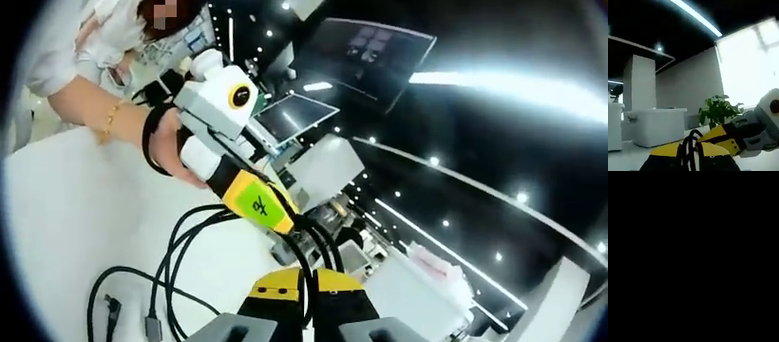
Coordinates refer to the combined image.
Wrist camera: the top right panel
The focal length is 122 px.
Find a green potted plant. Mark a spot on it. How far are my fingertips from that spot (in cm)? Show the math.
Where the fingertips would meet: at (688, 131), depth ~ 12.4 cm
Green potted plant: at (718, 109), depth ~ 96.5 cm
Forward = object depth - fingertip depth = 96.5 - 12.4 = 84.1 cm
Right of the fingertips ~ 23.0 cm
Down from the fingertips ~ 15.6 cm
Total distance = sqrt(forward**2 + right**2 + down**2) = sqrt(84.1**2 + 23.0**2 + 15.6**2) = 88.6 cm
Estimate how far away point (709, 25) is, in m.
2.277
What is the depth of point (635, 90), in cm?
274.9
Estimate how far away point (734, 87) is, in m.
2.663
